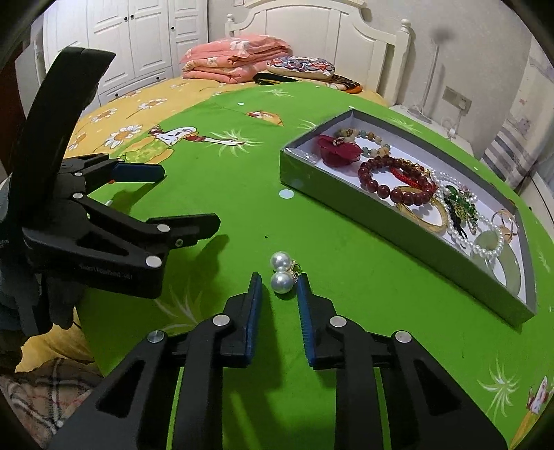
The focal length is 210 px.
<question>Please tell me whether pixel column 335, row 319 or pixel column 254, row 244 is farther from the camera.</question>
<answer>I think pixel column 254, row 244.</answer>
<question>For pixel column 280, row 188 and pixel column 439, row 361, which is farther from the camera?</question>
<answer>Farther: pixel column 280, row 188</answer>
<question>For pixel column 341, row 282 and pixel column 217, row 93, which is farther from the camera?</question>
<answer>Looks like pixel column 217, row 93.</answer>
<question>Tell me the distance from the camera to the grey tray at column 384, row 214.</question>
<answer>Roughly 13.9 cm from the viewpoint.</answer>
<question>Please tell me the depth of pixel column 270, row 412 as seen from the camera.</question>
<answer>8.1 cm from the camera.</answer>
